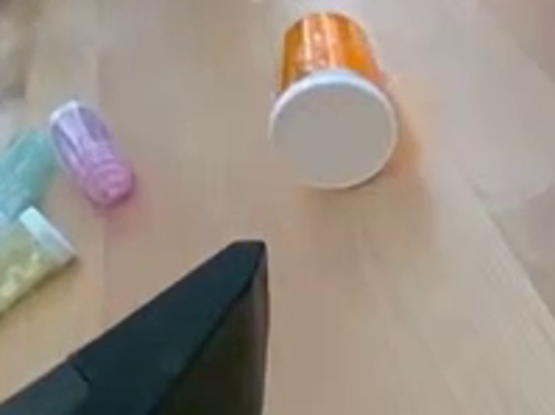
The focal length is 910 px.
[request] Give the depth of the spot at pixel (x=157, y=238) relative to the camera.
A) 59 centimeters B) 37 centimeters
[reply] B
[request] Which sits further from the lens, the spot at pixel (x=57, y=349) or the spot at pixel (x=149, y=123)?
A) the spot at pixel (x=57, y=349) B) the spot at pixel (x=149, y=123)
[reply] B
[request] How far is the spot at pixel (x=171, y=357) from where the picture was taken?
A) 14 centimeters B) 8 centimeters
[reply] B
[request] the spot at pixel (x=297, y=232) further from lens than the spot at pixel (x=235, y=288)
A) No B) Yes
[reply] B
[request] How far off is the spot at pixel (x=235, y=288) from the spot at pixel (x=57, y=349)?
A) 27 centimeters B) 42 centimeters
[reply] A
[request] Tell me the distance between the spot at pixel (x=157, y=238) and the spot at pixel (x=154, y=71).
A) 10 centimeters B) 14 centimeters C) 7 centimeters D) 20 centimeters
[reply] B
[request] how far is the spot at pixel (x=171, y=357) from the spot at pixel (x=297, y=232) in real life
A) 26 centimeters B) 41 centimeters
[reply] A
